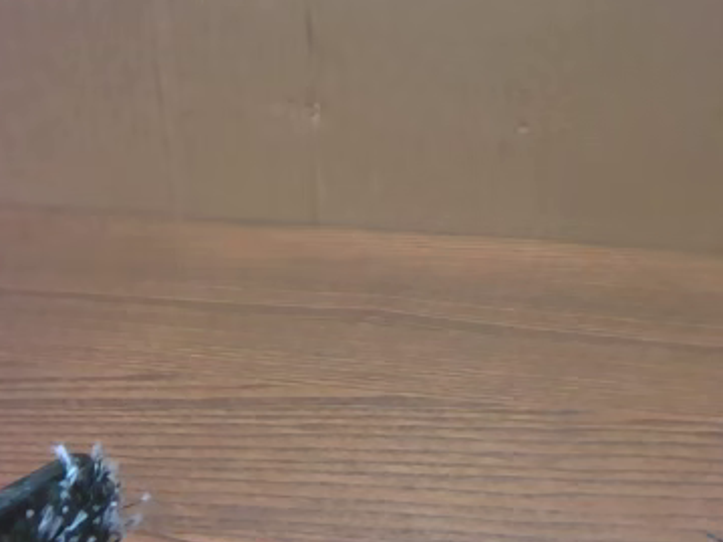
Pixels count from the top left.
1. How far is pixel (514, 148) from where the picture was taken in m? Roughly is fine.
0.58m
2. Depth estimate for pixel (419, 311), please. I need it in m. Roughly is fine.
0.50m
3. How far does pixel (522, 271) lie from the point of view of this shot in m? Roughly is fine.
0.56m
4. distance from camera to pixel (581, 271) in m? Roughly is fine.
0.56m
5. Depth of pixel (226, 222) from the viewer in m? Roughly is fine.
0.67m
